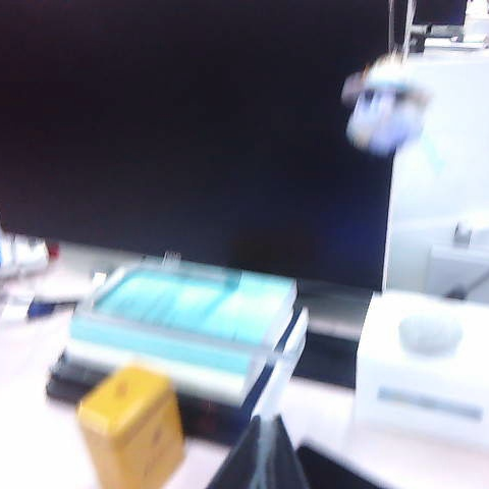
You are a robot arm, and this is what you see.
The distance from the fingertips to the yellow box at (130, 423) is 402 millimetres.
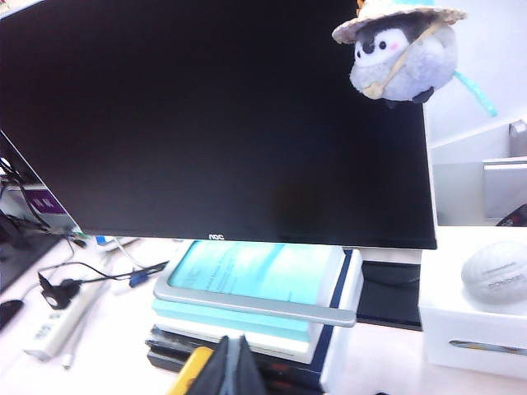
The distance from the fingertips to the penguin plush is 180 millimetres.
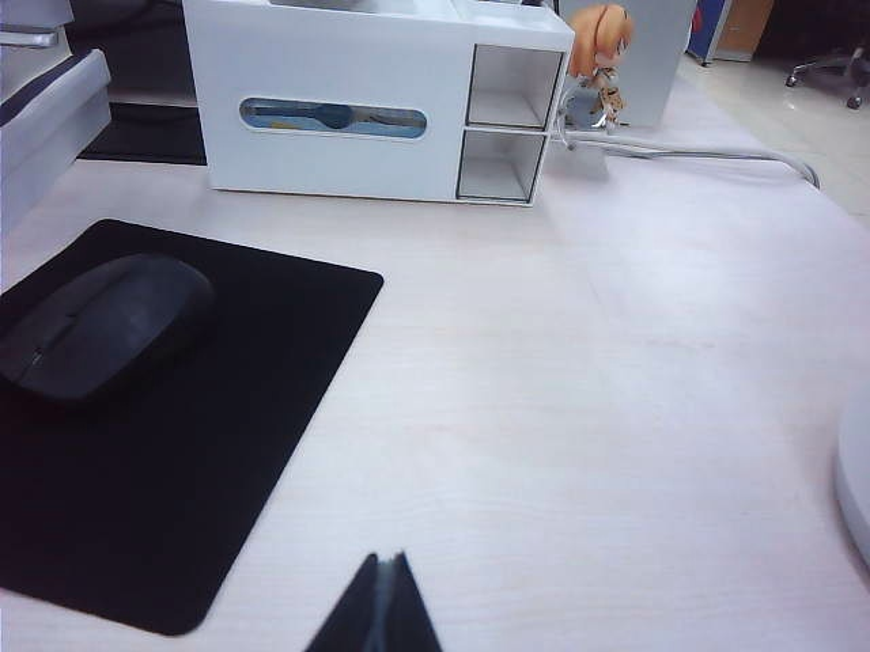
The distance from the fingertips to the black mouse is 223 millimetres.
